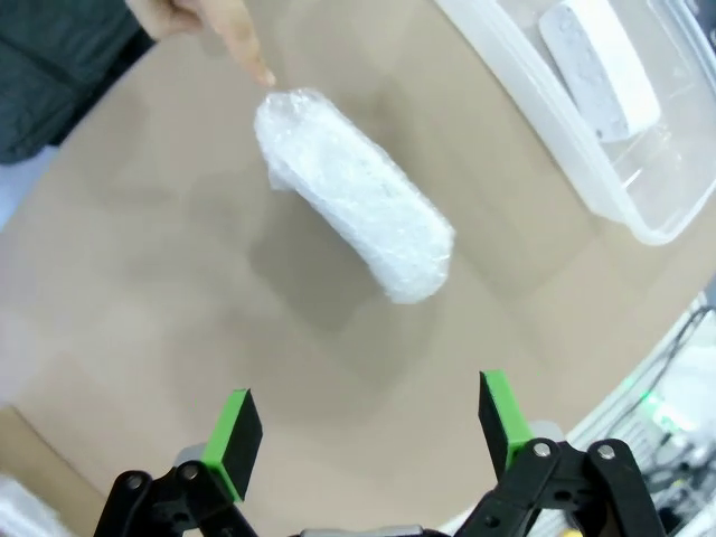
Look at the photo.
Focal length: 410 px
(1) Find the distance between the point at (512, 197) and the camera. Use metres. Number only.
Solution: 0.354
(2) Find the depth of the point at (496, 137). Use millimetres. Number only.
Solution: 342
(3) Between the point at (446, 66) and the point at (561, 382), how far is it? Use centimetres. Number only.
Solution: 34.1
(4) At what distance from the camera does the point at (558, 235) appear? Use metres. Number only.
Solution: 0.364
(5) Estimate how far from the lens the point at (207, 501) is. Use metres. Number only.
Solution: 0.087
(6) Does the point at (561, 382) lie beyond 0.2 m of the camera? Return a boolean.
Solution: true
